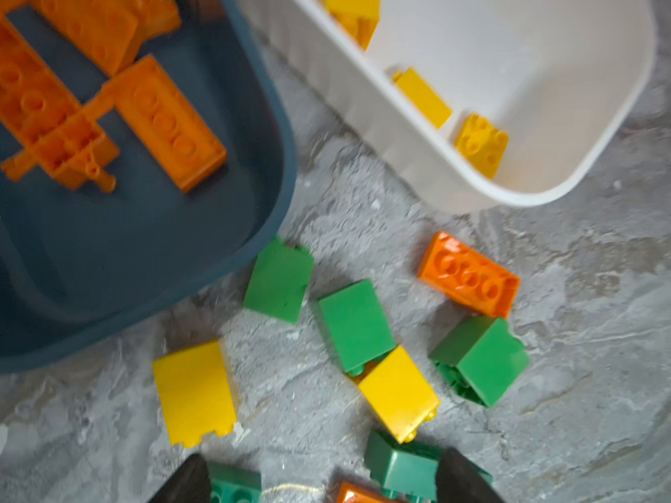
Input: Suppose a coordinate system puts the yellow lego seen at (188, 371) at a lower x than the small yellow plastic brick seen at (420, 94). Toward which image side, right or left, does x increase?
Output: right
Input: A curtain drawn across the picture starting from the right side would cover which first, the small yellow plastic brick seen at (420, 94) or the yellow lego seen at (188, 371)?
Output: the small yellow plastic brick
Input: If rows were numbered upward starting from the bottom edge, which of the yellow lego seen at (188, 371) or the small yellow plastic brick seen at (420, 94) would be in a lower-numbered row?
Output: the yellow lego
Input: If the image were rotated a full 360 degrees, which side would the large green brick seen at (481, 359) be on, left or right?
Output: right
